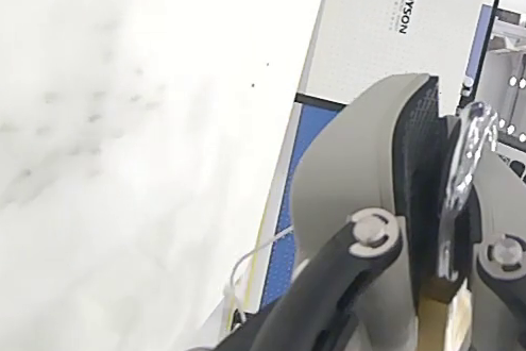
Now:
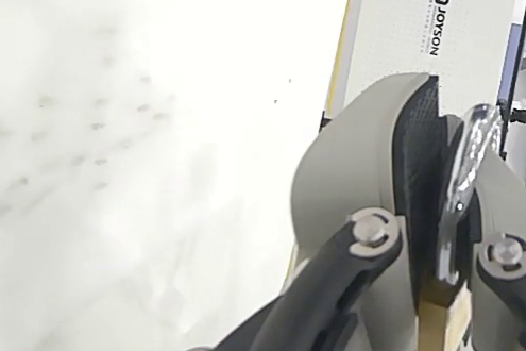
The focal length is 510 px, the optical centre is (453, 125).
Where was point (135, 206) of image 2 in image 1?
[122, 192]
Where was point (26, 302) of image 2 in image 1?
[21, 287]
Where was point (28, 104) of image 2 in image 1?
[32, 99]
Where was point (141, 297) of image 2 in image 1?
[123, 278]
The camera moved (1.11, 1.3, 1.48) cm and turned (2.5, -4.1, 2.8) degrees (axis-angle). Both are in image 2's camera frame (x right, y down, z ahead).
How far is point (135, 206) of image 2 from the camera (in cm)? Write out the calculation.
In image 1: (122, 192)
Lens distortion: too large to triangulate
Depth by eye ~ 25.5 cm
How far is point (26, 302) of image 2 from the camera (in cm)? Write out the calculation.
In image 1: (21, 287)
Lens distortion: too large to triangulate
Depth by eye ~ 19.2 cm
